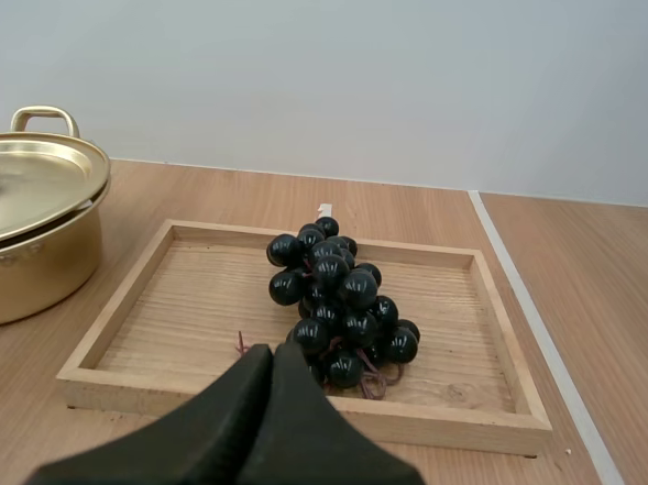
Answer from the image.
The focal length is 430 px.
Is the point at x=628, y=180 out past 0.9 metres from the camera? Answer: No
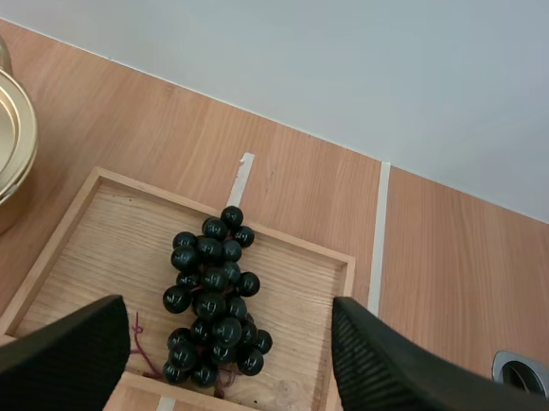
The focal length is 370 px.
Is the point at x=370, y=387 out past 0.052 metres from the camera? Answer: Yes
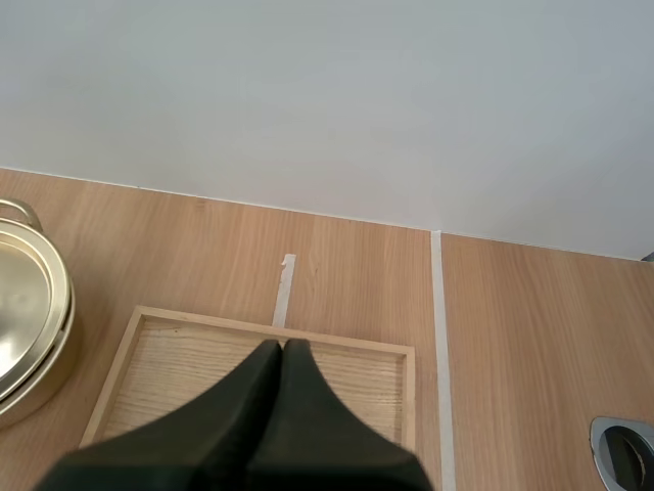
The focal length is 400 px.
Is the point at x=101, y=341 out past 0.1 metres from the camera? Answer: Yes
